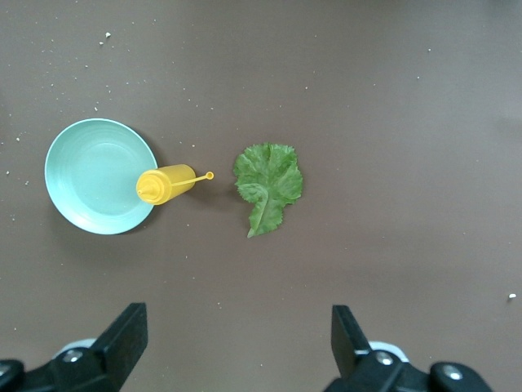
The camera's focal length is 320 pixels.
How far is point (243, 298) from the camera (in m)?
0.59
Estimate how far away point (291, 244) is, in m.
0.57
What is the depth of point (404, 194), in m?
0.55
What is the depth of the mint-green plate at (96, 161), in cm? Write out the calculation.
Real size ≈ 19.7 cm
Opposite edges: (94, 232), (105, 119)
Size in the image = √((105 - 94)² + (232 - 119)²) = 114 px
Distance from the camera = focal length · real size / size in the image = 320 · 19.7 / 114 = 55.3 cm
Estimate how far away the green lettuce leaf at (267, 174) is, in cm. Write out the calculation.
Real size ≈ 14.3 cm
Opposite edges: (261, 145), (278, 224)
Size in the image = √((278 - 261)² + (224 - 145)²) = 81 px
Distance from the camera = focal length · real size / size in the image = 320 · 14.3 / 81 = 56.5 cm
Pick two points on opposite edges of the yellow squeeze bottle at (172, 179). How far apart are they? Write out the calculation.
Real size ≈ 4.3 cm
Opposite edges: (166, 166), (180, 193)
Size in the image = √((180 - 166)² + (193 - 166)²) = 30 px
